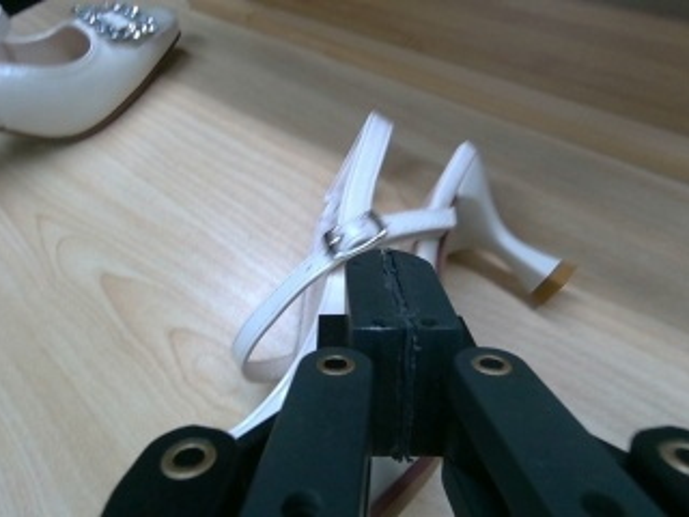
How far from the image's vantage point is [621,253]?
0.203 meters

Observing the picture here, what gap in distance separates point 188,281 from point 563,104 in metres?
0.216

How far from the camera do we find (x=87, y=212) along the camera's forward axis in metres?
0.263

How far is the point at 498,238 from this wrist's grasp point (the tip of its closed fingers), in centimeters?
9.5

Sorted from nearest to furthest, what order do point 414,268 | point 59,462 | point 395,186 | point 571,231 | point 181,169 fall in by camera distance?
point 414,268
point 59,462
point 571,231
point 395,186
point 181,169

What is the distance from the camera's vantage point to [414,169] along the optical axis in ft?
0.818

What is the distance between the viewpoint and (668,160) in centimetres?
22.1

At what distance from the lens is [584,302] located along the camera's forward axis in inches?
7.55

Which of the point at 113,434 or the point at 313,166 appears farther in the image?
the point at 313,166

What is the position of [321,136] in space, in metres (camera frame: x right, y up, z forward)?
(-0.013, 0.071, 0.274)

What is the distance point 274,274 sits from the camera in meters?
0.220

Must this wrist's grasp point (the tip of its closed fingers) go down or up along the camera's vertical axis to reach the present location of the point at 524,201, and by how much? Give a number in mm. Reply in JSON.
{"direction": "up", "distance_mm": 34}

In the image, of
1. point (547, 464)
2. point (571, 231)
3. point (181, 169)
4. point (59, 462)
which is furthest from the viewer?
point (181, 169)

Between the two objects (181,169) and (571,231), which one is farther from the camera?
(181,169)

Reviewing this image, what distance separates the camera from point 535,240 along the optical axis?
213 mm

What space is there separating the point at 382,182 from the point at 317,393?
19.1cm

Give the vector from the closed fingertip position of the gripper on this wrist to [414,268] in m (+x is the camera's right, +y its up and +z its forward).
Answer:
(0.008, 0.004, 0.000)

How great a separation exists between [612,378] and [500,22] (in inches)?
9.71

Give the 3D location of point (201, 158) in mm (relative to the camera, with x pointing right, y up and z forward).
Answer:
(-85, 59, 277)

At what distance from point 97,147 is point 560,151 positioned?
10.83 inches

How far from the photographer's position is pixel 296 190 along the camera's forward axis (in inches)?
9.87

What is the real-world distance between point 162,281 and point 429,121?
17.0cm

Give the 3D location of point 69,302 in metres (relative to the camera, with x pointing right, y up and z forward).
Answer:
(-0.134, -0.021, 0.226)

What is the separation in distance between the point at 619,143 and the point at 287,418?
0.775 feet

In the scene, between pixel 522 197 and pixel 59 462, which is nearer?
pixel 59 462

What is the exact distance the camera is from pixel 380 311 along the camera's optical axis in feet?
0.284

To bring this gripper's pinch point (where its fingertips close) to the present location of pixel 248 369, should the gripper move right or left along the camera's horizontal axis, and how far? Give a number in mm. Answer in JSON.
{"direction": "left", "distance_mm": 47}
